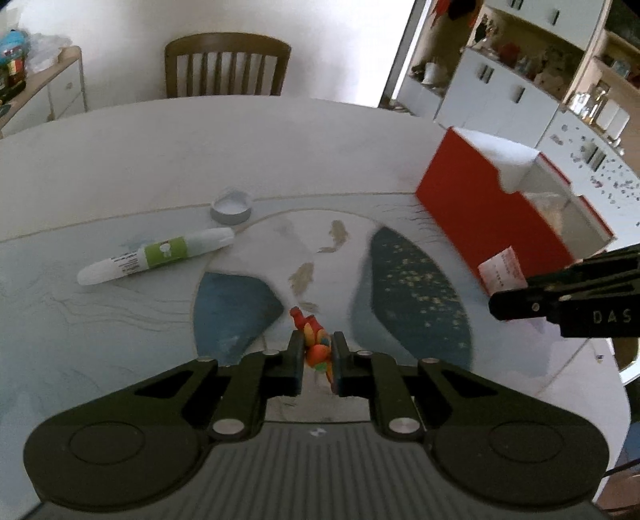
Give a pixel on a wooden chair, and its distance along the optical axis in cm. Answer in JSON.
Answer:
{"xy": [228, 64], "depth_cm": 85.0}

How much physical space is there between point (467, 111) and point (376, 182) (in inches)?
83.77

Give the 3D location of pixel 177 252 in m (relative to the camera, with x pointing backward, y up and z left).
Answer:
(-0.216, 0.013, 0.105)

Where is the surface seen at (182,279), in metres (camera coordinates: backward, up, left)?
(-0.218, -0.008, 0.101)

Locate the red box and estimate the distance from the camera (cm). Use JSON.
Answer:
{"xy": [480, 208], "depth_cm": 26.9}

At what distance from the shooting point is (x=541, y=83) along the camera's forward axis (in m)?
1.319

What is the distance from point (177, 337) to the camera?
7.43 inches

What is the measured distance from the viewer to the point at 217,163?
314 millimetres

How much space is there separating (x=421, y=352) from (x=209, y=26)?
1.089 m

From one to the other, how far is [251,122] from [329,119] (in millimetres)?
130

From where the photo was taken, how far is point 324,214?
294 mm

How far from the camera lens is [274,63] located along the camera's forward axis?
2.813ft

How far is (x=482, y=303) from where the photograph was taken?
10.56 inches

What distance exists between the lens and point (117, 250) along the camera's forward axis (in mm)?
220

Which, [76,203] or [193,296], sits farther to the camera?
[76,203]

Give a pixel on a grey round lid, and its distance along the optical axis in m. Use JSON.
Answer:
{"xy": [231, 206], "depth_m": 0.269}

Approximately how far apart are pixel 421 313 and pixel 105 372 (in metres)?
0.249

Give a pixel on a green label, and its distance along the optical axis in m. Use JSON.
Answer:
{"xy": [156, 256], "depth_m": 0.209}

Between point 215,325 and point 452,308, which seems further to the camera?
point 452,308

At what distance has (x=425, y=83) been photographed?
219.1cm

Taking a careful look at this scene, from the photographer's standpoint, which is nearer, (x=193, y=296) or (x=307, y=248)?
(x=193, y=296)
